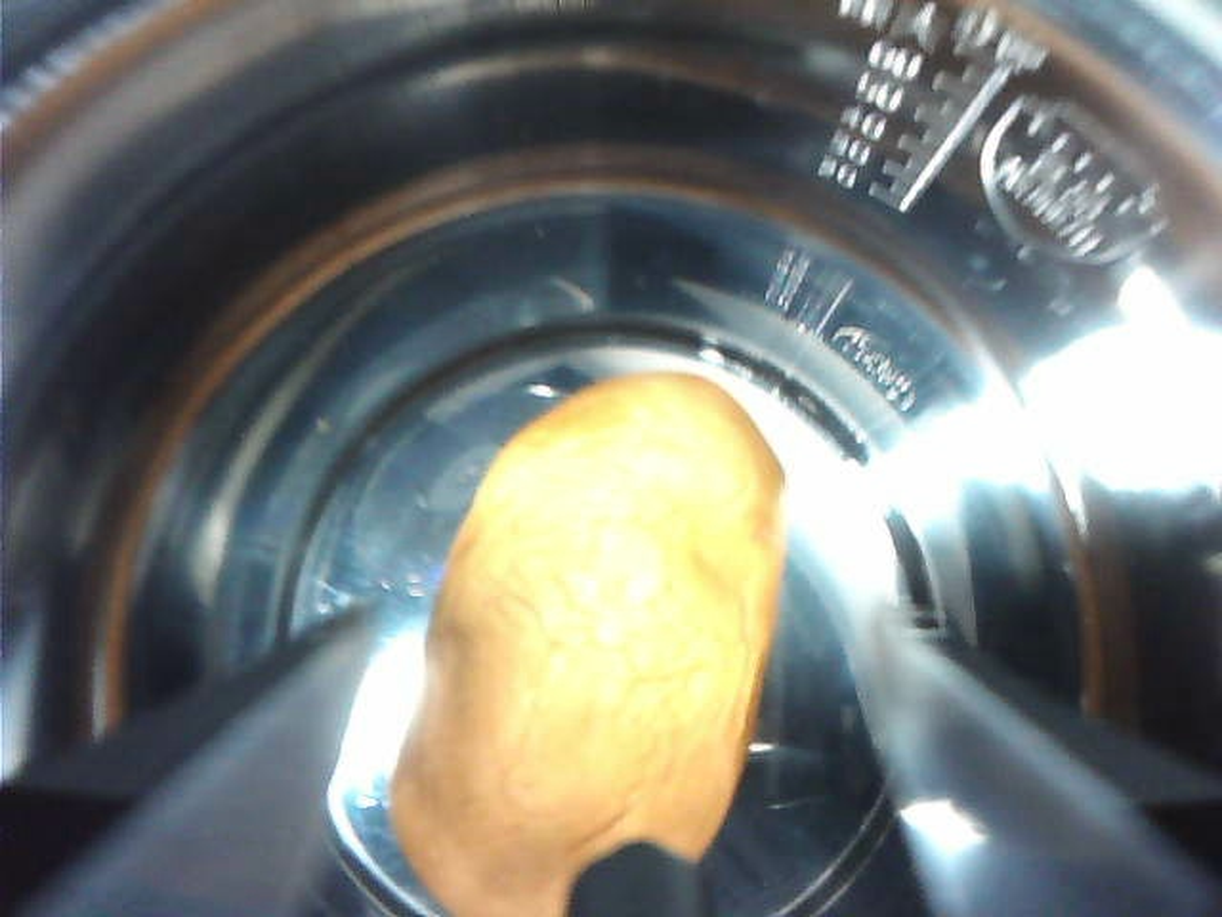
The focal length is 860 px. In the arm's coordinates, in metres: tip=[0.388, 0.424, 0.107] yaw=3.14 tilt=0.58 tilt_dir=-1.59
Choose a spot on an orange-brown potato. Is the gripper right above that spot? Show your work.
Orange-brown potato: pixel (611, 593)
Going straight down, the gripper lands at: (625, 621)
Offset right in the image: about -0.002 m
Offset up in the image: about 0.003 m
Image right, in the arm's axes = (cos(yaw), sin(yaw)) = (cos(3.14), sin(3.14)) = (-1.000, 0.002)
Image up, in the arm's axes = (-sin(yaw), cos(yaw)) = (-0.002, -1.000)
Move = offset right * image right + offset up * image up = -0.002 * (-1.000, 0.002) + 0.003 * (-0.002, -1.000) = (0.002, -0.003) m
Goal = tip + move = (0.388, 0.424) + (0.002, -0.003) = (0.390, 0.421) m
Length of the move = sqrt(0.002^2 + (-0.003)^2) = 0.004 m
Lined up (within 0.02 m)? 0.004 < 0.02, so yes
